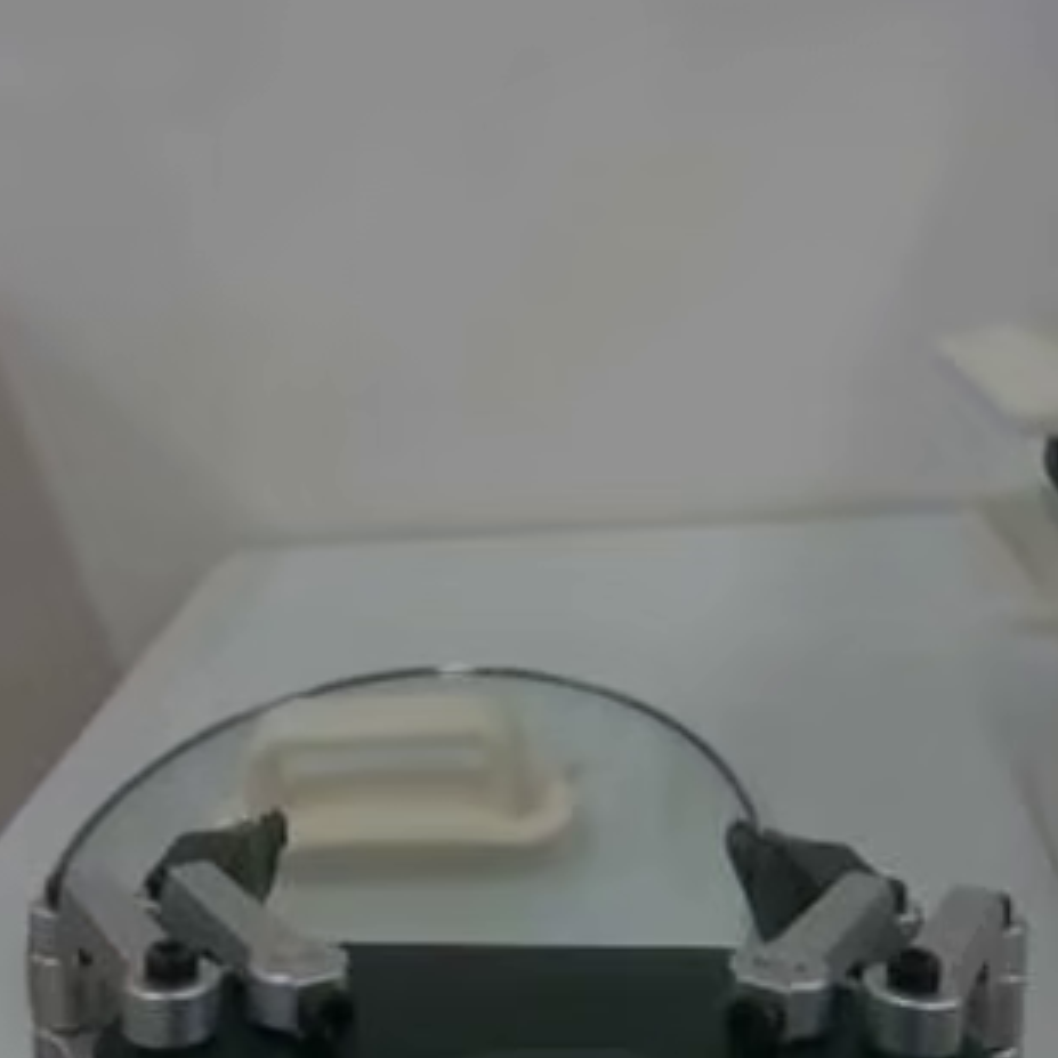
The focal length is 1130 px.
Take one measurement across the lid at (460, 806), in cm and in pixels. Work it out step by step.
Physical size: about 27.8 cm
Edge pixels: (107, 806), (754, 806)
Size in pixels = 754 - 107 = 647 px
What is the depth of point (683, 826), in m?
0.438
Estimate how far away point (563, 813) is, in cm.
41.2
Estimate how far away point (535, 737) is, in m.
0.506
